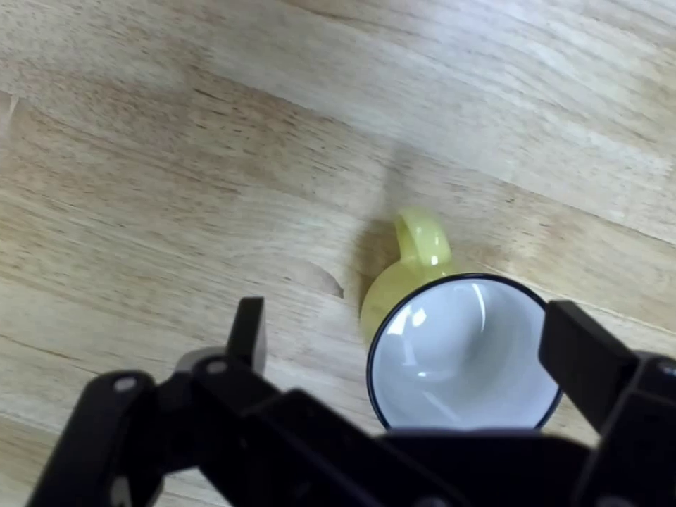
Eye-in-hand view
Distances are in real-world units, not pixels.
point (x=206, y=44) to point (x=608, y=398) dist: 26.7 cm.
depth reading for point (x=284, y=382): 33.7 cm.
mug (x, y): (x=461, y=352)
